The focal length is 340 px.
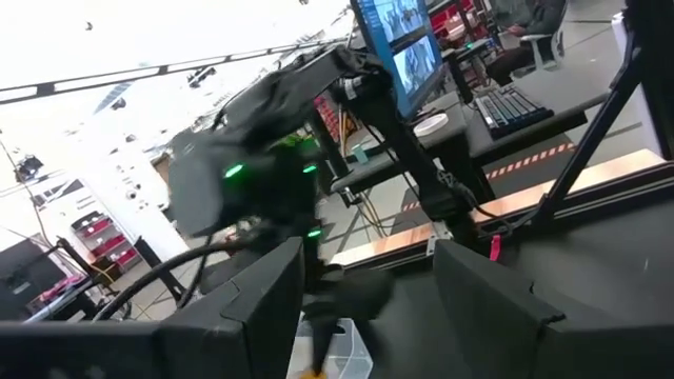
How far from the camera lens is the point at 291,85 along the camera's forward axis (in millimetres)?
311

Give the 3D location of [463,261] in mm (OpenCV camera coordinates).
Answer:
(31, 18, 86)

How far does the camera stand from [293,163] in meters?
0.292

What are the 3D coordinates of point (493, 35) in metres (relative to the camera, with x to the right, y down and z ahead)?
(1.602, -1.643, 3.533)

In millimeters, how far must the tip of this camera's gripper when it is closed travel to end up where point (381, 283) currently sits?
190

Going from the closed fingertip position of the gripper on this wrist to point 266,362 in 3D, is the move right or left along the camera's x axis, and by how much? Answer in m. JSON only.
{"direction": "left", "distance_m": 0.025}

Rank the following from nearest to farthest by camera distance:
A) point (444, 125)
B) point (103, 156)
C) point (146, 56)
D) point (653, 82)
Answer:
point (653, 82) → point (444, 125) → point (146, 56) → point (103, 156)

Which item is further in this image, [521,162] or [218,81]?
[218,81]

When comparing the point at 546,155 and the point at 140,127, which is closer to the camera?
the point at 546,155

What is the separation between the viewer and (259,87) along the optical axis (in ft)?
0.978

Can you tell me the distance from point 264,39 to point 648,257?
199.76 inches

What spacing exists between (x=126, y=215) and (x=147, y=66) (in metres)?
2.048

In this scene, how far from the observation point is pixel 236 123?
300mm

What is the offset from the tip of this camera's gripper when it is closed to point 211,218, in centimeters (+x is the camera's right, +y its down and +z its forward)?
(-9.8, -0.1, 12.2)

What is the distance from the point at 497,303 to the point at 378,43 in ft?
2.962

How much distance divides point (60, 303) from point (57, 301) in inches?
1.45

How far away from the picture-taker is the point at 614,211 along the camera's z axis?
1.829 feet

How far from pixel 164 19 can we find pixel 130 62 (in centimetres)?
60.6

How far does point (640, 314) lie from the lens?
1.297ft

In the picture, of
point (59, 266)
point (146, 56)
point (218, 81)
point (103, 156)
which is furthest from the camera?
point (218, 81)

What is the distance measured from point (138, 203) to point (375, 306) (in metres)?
5.117

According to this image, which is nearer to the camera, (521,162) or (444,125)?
(444,125)

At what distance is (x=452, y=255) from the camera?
91 mm

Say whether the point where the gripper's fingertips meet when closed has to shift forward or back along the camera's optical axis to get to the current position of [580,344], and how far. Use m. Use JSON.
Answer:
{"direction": "back", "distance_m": 0.060}

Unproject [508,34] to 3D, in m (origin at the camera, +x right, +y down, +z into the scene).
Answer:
(1.731, -1.631, 3.479)

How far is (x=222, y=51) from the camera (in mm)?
4354

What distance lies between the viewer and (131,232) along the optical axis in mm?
4483
